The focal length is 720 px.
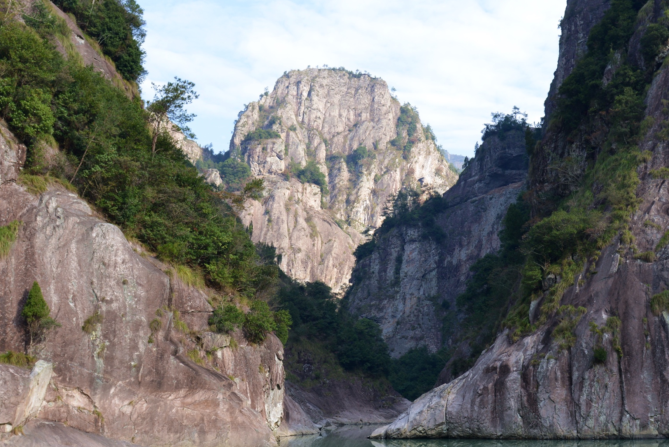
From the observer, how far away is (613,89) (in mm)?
44668

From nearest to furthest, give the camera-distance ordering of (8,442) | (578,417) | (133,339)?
(8,442) → (133,339) → (578,417)

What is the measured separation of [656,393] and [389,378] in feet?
116

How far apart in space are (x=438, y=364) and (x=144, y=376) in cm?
5270

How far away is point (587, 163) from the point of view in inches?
1825

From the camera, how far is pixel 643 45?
43.6 metres

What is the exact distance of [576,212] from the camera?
130 ft

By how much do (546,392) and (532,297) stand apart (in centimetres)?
684

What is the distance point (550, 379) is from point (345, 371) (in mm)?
29359

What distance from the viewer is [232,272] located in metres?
32.9

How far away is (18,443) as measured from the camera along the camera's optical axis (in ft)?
74.4

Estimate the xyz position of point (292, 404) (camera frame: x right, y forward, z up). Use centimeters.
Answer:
(-275, 4810, -1225)

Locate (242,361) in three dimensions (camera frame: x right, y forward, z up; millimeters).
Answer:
(-3922, 31180, -6011)

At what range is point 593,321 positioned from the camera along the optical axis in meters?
35.2

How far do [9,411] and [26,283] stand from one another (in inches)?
189

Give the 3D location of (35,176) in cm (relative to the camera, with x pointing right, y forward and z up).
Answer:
(-1110, 2828, 168)

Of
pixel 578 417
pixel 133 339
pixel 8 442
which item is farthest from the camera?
pixel 578 417

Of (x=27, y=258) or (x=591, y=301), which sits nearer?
(x=27, y=258)

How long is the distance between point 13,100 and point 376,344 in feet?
141

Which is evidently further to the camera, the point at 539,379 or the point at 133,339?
the point at 539,379

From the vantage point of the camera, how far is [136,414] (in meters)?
25.9

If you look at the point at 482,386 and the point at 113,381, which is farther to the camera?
the point at 482,386

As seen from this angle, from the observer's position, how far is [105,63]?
129 ft
